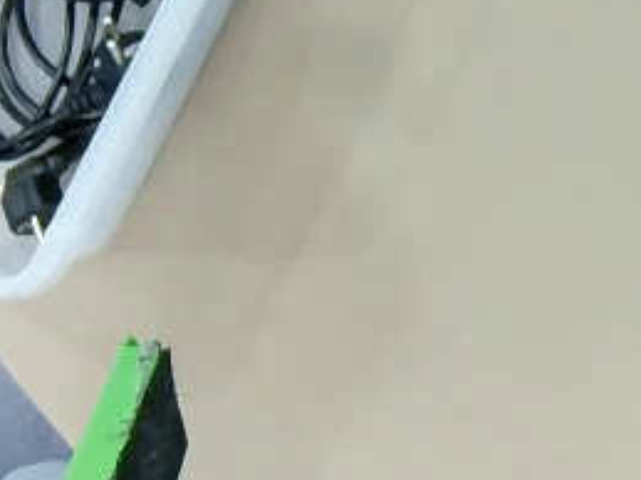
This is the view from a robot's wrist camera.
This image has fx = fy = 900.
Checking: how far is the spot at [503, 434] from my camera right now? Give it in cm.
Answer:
49.8 centimetres
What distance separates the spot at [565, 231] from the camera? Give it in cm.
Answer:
48.9 centimetres
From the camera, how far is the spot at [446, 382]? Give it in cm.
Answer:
50.4 centimetres
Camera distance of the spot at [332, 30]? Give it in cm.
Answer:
51.1 centimetres
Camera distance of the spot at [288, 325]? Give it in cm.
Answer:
52.0 centimetres
